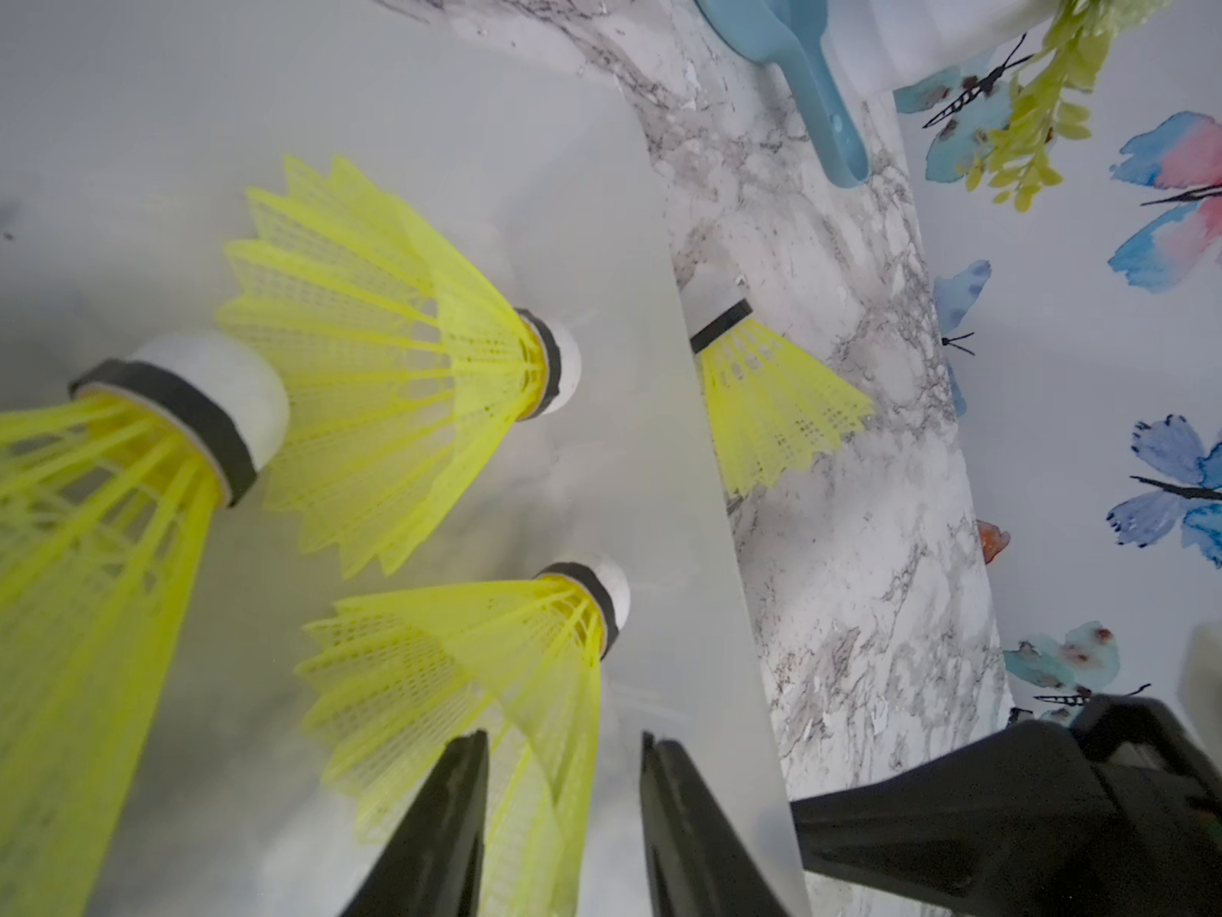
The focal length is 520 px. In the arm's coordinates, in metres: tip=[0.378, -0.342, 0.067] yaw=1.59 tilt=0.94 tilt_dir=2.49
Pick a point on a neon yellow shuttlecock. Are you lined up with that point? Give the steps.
Neon yellow shuttlecock: pixel (454, 361)
Where the gripper would land if lowered straight down: (560, 758)
Gap right in the picture ~ -0.025 m
Gap up in the picture ~ 0.066 m
Picture right, in the arm's axes = (cos(yaw), sin(yaw)) = (cos(1.59), sin(1.59)) = (-0.019, 1.000)
Picture up, in the arm's axes = (-sin(yaw), cos(yaw)) = (-1.000, -0.019)
Move = gap right * picture right + gap up * picture up = -0.025 * (-0.019, 1.000) + 0.066 * (-1.000, -0.019) = (-0.066, -0.026) m
Goal = tip + move = (0.378, -0.342) + (-0.066, -0.026) = (0.312, -0.368) m
Length of the move = sqrt((-0.066)**2 + (-0.026)**2) = 0.071 m
Lined up (within 0.02 m)? 0.071 >= 0.02, so no
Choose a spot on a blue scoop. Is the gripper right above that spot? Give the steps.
Blue scoop: pixel (769, 30)
Where the gripper would land if lowered straight down: (560, 758)
Gap right in the picture ~ 0.145 m
Gap up in the picture ~ 0.281 m
Picture right, in the arm's axes = (cos(yaw), sin(yaw)) = (cos(1.59), sin(1.59)) = (-0.019, 1.000)
Picture up, in the arm's axes = (-sin(yaw), cos(yaw)) = (-1.000, -0.019)
Move = gap right * picture right + gap up * picture up = 0.145 * (-0.019, 1.000) + 0.281 * (-1.000, -0.019) = (-0.284, 0.140) m
Goal = tip + move = (0.378, -0.342) + (-0.284, 0.140) = (0.094, -0.202) m
Length of the move = sqrt((-0.284)**2 + 0.140**2) = 0.317 m
Lined up (within 0.02 m)? 0.317 >= 0.02, so no
